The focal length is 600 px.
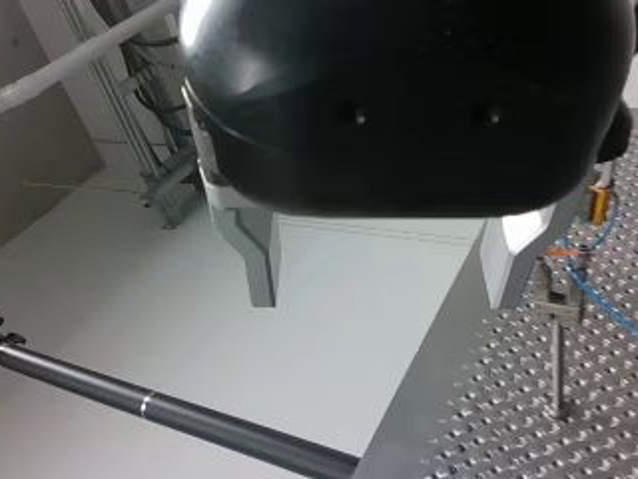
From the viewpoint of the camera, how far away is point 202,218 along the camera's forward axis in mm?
2251

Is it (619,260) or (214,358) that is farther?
(214,358)

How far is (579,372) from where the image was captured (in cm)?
50.2

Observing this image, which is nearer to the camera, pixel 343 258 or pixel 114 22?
pixel 343 258

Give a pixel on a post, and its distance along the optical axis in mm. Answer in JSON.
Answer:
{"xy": [559, 330], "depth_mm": 421}

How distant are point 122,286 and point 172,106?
0.652 meters

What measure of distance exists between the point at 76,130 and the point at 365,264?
1579mm

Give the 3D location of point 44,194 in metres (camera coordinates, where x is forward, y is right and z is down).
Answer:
(2.604, -1.154, -0.188)

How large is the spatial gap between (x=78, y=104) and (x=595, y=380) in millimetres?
2572

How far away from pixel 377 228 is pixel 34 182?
1510 millimetres

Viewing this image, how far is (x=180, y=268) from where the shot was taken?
2.038 meters

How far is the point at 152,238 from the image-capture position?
2231mm

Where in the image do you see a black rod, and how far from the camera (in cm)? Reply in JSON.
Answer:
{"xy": [158, 408], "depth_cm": 62.5}

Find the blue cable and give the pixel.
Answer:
(627, 324)

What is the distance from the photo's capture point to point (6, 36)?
237.0 cm

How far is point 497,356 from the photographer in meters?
0.538

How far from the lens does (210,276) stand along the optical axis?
6.406 ft

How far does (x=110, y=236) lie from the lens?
7.631ft

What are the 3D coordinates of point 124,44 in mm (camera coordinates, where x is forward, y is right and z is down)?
(1985, -622, -623)

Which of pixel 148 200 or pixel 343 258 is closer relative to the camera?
pixel 343 258
